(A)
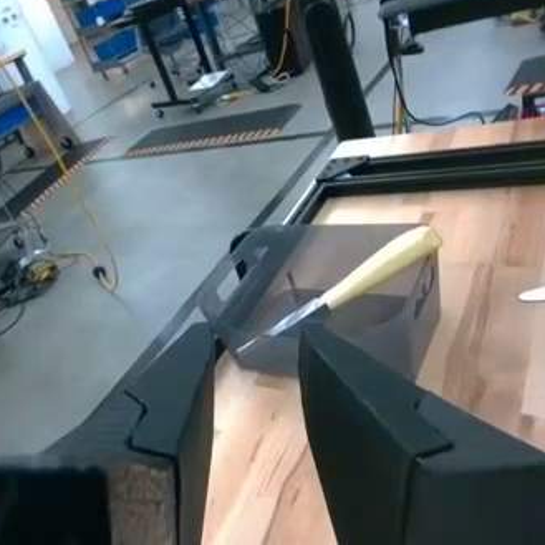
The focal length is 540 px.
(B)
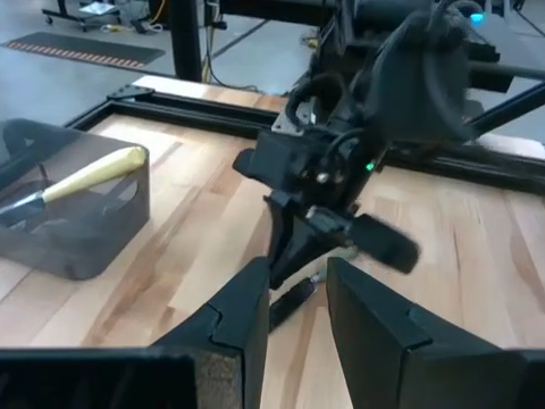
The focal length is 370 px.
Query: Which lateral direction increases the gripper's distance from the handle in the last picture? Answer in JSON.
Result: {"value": "right"}
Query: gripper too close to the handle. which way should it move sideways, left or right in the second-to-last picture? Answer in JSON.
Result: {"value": "left"}
